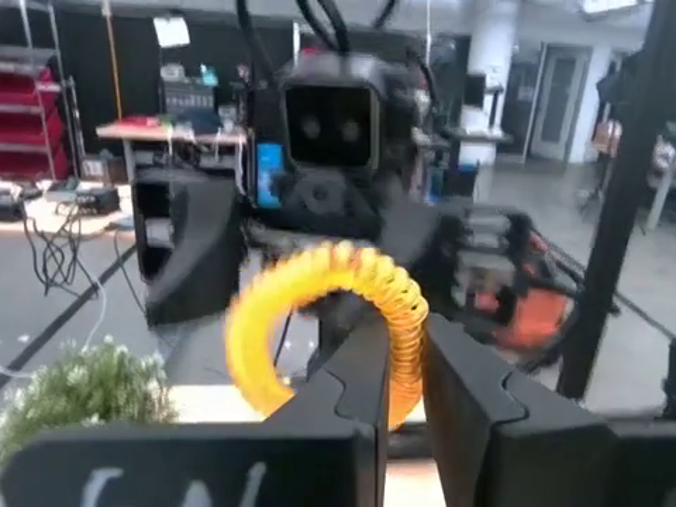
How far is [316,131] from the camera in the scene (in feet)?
0.722

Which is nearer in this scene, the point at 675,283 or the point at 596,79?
the point at 675,283

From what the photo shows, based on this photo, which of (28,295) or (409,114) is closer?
(409,114)

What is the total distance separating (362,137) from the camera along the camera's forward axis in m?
0.215

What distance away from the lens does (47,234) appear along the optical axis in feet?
5.760

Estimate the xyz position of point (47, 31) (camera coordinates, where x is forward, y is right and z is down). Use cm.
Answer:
(412.3, -254.0, -194.2)

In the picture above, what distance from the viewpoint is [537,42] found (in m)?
4.923

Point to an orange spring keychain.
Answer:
(326, 331)

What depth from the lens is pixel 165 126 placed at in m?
4.337

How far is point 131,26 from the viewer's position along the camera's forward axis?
4323 mm

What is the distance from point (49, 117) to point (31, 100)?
183 mm

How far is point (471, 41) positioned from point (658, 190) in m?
2.574

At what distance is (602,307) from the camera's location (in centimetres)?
60.4

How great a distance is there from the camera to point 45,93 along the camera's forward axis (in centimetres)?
418.3

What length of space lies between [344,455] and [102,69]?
514.8 cm

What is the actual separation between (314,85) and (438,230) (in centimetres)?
8.7

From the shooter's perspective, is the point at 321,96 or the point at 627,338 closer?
the point at 321,96

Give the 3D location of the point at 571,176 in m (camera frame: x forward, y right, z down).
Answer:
(5.318, 2.805, -0.924)
